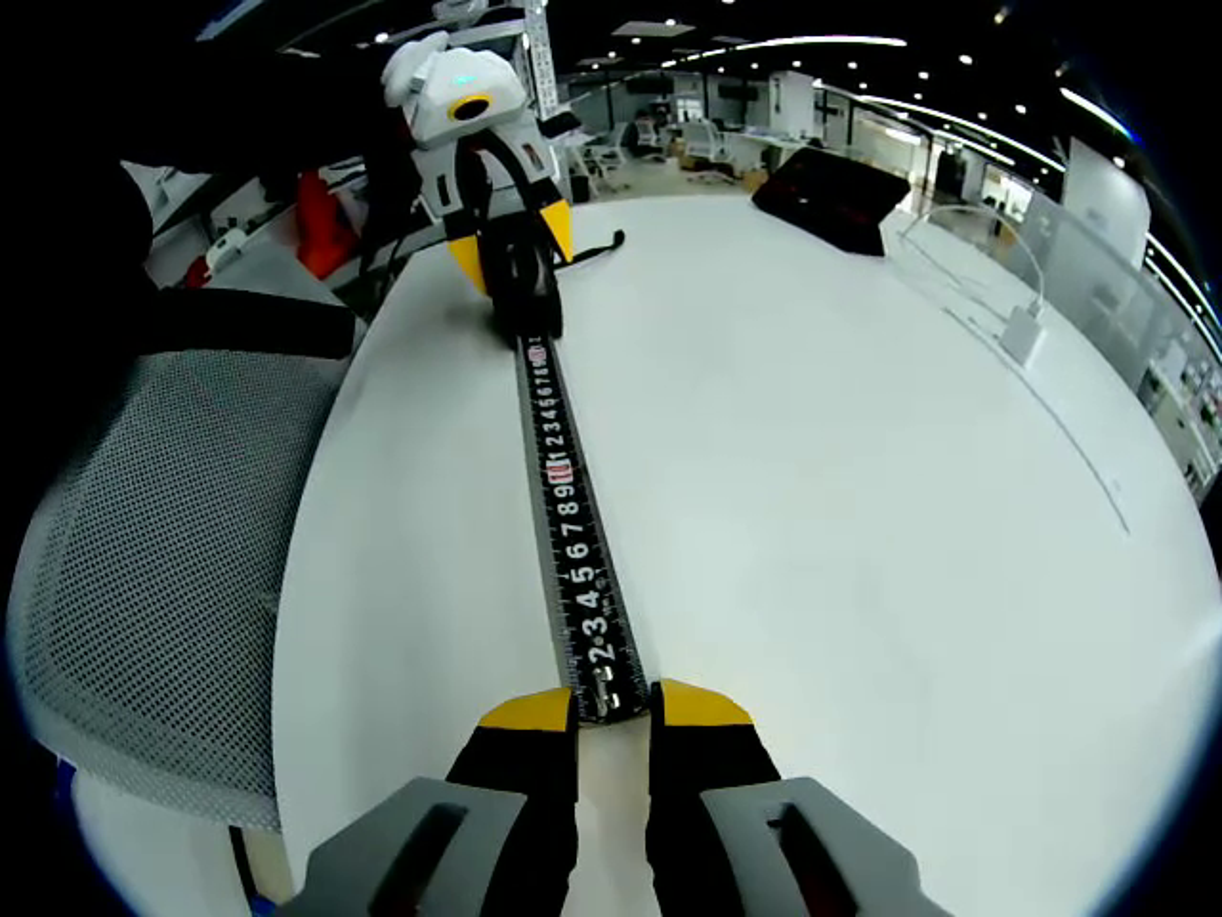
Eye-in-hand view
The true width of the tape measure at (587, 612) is 2.5 cm.
